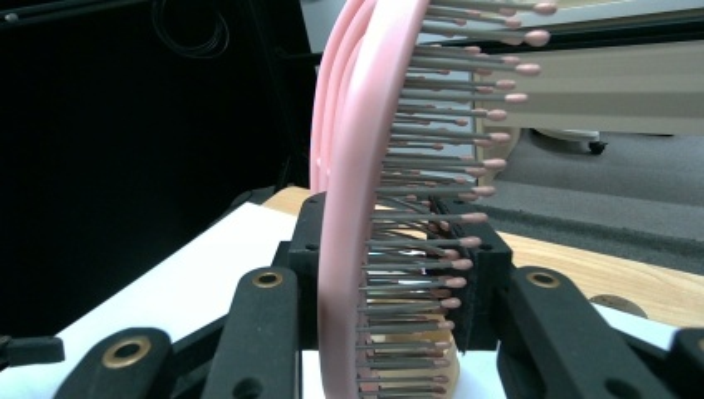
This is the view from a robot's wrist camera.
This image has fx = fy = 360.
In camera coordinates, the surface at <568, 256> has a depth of 41.8 centimetres.
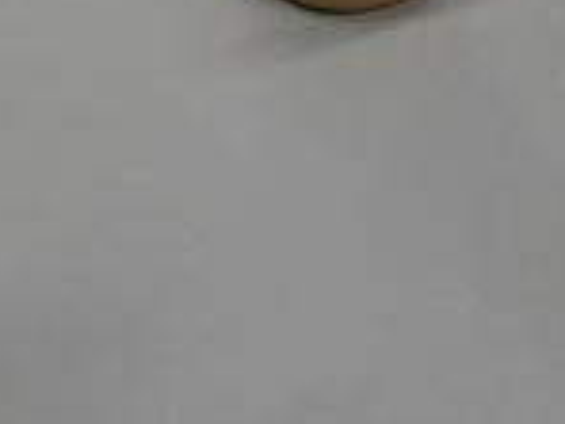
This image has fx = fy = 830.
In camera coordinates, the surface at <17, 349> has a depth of 17.5 centimetres.
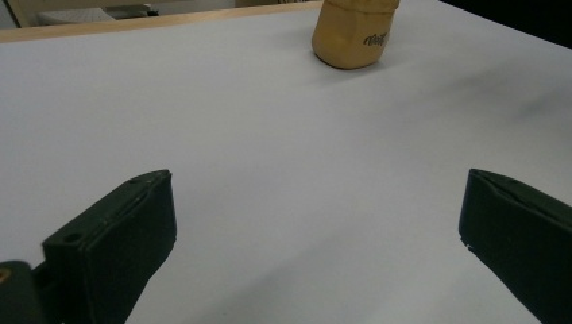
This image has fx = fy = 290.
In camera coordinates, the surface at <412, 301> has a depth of 14.4 centimetres.
